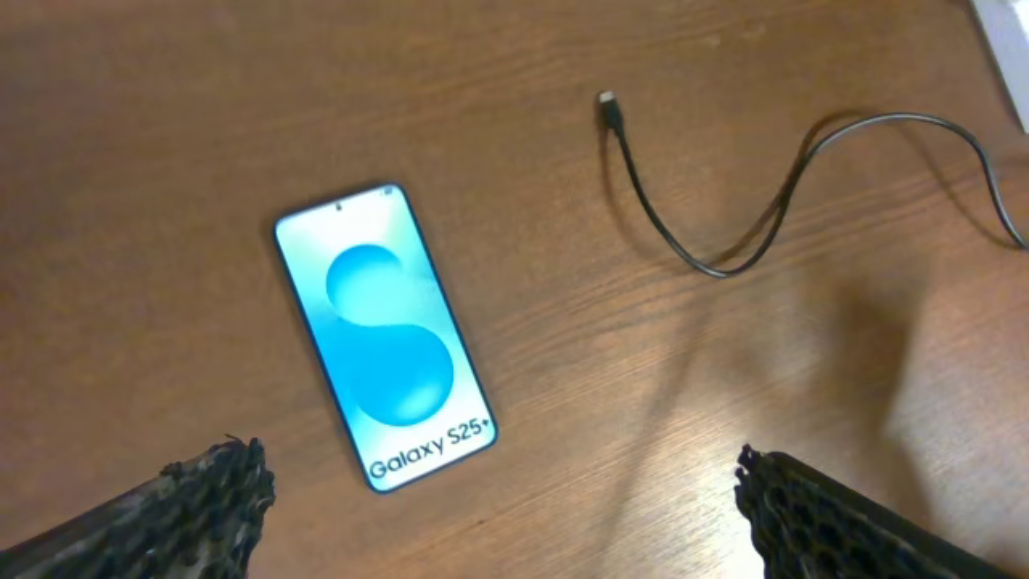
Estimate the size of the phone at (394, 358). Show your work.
Real size ~ 15.8 cm
Edges: (332, 201), (438, 469)
Size in pixels = sqrt((438 - 332)**2 + (469 - 201)**2) = 288 px
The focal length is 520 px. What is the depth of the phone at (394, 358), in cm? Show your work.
Depth = focal length * real size / size in pixels = 520 * 15.8 / 288 = 28.5 cm
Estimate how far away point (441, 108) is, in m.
0.32
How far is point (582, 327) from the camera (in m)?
0.32
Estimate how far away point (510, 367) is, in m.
0.31
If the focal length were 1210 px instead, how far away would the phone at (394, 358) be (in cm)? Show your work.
Depth = focal length * real size / size in pixels = 1210 * 15.8 / 288 = 66.4 cm
